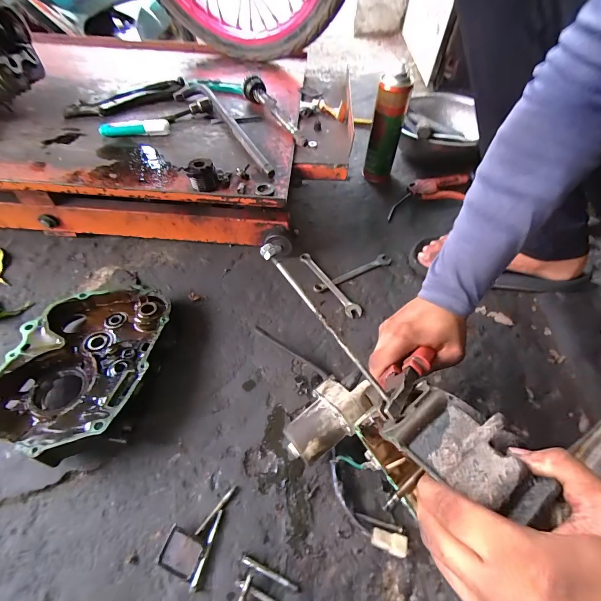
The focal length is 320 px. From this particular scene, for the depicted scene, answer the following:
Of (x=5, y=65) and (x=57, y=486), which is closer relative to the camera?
(x=57, y=486)

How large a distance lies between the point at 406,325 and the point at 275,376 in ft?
0.674

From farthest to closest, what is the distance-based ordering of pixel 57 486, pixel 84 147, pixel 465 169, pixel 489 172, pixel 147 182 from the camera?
pixel 465 169 > pixel 84 147 > pixel 147 182 > pixel 57 486 > pixel 489 172

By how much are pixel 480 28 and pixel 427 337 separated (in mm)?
396

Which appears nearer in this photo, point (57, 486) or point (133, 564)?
point (133, 564)

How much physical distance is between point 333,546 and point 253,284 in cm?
38.4

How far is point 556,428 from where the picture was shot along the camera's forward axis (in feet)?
1.376

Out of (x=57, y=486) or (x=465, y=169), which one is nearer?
(x=57, y=486)

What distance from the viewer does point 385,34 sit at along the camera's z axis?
1.362m

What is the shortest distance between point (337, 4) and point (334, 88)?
12.9 centimetres

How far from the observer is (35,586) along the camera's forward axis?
320 mm

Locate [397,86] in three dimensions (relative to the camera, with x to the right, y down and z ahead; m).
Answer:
(0.179, -0.396, 0.587)

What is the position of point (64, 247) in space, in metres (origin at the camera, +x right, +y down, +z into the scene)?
(-0.441, -0.098, 0.593)

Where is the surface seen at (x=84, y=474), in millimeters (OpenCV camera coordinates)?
(-256, 206, 376)

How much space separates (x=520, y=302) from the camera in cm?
52.9

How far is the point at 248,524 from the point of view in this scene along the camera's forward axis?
1.148 feet

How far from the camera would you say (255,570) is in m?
0.326

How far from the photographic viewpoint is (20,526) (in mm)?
347

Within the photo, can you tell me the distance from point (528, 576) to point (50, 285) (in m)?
0.677

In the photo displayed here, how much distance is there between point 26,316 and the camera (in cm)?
50.4

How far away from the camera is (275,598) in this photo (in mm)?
314

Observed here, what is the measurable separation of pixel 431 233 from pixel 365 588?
1.819 feet

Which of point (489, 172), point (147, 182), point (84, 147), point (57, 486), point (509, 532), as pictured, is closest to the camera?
point (509, 532)
